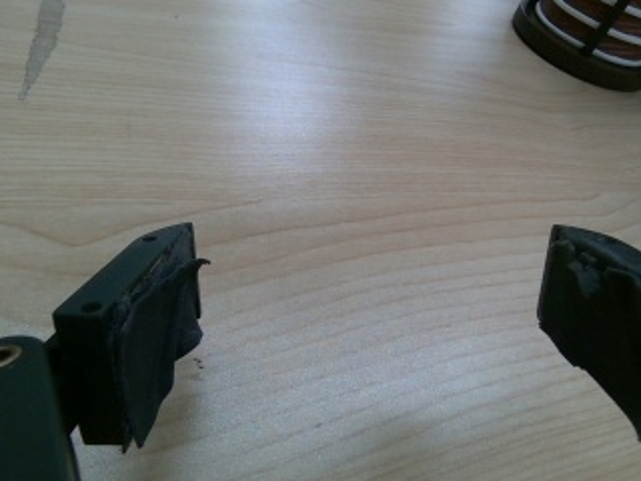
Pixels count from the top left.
the spot at pixel column 27, row 85 distance to camera:
16 centimetres
the spot at pixel column 343, row 165 observed depth:
18 centimetres
the spot at pixel column 317, row 405 camera depth:
11 centimetres
the spot at pixel column 383, row 27 camera depth:
26 centimetres
farther one between the spot at pixel column 593, row 133 and the spot at pixel column 71, row 285:
The spot at pixel column 593, row 133
depth to the spot at pixel column 249, row 99:
19 centimetres
distance between the spot at pixel column 249, row 99 and the spot at pixel column 383, row 27:
12 centimetres
the spot at pixel column 593, row 133 distance from the spot at pixel column 343, row 165:
16 centimetres
